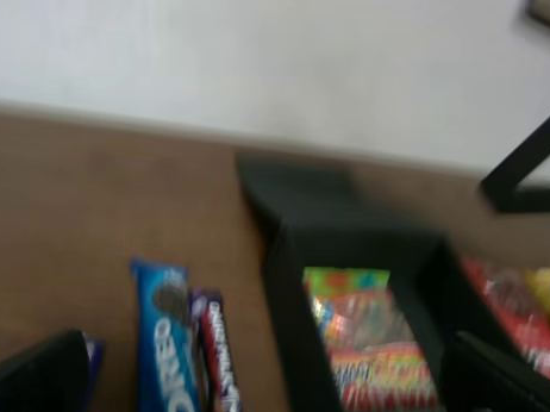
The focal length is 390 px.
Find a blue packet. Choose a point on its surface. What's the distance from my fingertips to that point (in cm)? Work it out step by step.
Where the fingertips would meet: at (257, 351), depth ≈ 9.5 cm
Blue packet: at (167, 381), depth ≈ 27.5 cm
Ahead = object depth − fingertip depth = 27.5 − 9.5 = 18.0 cm
Right of the fingertips ≈ -6.6 cm
Down from the fingertips ≈ 8.6 cm
Total distance = √(ahead² + right² + down²) = √(18.0² + (-6.6)² + 8.6²) = 21.0 cm
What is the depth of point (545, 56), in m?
0.664
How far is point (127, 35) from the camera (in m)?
0.517
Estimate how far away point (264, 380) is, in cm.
33.8
